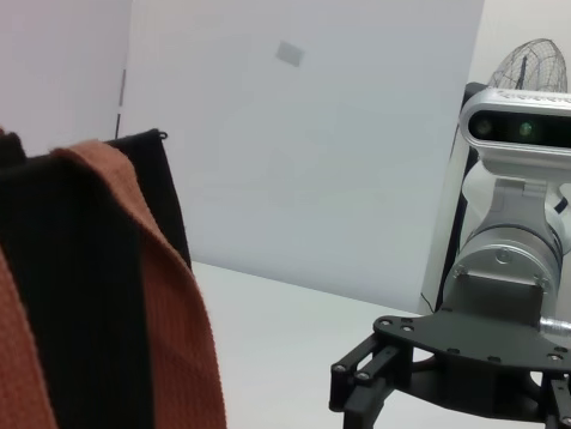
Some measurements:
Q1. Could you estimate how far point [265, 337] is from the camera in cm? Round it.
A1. 64

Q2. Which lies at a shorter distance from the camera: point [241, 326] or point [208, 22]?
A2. point [241, 326]

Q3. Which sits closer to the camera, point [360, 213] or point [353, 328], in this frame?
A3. point [353, 328]

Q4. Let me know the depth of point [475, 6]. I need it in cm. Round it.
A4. 76

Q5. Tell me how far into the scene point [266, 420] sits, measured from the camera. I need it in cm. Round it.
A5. 49

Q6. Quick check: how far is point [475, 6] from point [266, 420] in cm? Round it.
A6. 49

